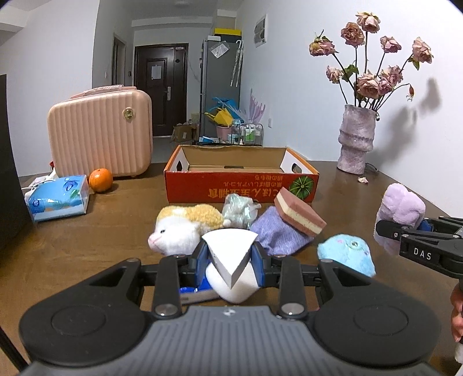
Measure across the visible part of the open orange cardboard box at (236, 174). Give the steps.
Actual size ~ 32.6 cm
Edge pixels: (163, 174), (319, 174)
Apparent size = 319 - 163 = 156 px
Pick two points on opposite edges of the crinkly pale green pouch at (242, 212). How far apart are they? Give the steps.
Actual size ~ 5.8 cm
Edge pixels: (223, 207), (256, 217)
Apparent size = sqrt((256 - 223)**2 + (217 - 207)**2) = 34 px
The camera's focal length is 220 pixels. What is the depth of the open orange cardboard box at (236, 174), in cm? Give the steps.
Distance from the camera = focal length * actual size / apparent size = 220 * 32.6 / 156 = 46.0 cm
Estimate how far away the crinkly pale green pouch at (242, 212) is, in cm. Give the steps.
Distance from the camera = focal length * actual size / apparent size = 220 * 5.8 / 34 = 37.5 cm
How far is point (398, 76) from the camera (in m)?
0.440
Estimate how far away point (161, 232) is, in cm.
24.3
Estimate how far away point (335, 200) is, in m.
0.490
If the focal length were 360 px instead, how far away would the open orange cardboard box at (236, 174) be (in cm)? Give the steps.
Distance from the camera = focal length * actual size / apparent size = 360 * 32.6 / 156 = 75.2 cm
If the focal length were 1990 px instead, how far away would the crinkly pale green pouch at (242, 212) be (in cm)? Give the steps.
Distance from the camera = focal length * actual size / apparent size = 1990 * 5.8 / 34 = 339.5 cm
